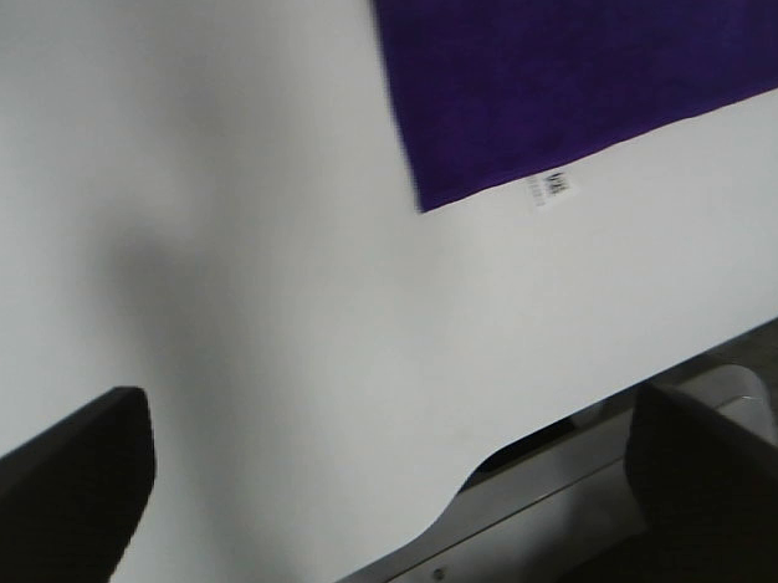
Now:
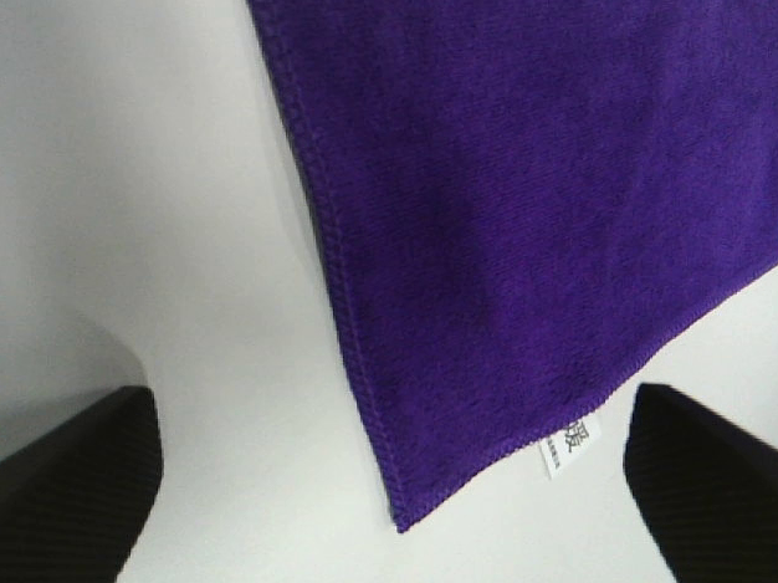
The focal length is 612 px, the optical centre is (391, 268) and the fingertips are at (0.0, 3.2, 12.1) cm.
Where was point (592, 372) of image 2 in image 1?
[565, 138]
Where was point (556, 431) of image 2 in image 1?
[536, 173]
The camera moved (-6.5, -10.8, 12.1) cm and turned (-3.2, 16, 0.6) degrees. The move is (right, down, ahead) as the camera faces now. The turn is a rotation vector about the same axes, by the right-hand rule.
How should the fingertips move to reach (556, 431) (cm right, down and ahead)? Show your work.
Same point in image 1: (536, 173)
Lens distortion: small
Without the rotation = (536, 173) rotated by (3.2, -16, -0.6) degrees = (362, 140)
Parallax in y = 140 - 431 = -291 px
Pixels from centre = 140 - 268 = -128 px
Depth = (focal length · move down - pixels from centre · move ahead) / parallax = (612 · (-10.8) - (-128) · 12.1) / (-291) = (-6609.6 - (-1548.8)) / (-291) = -5060.8 / (-291) = 17.4 cm
Right of the camera = (x - centre x) · depth / focal length = (556 - 391) · 17.4 / 612 = 4.7 cm
Down from the camera = (y - centre y) · depth / focal length = (431 - 268) · 17.4 / 612 = 4.6 cm
From the fingertips = (right, down, depth) - fingertips = (4.7, 4.6, 17.4) - (0.0, 3.2, 12.1) = (4.7, 1.4, 5.3) cm
Between the fingers? no
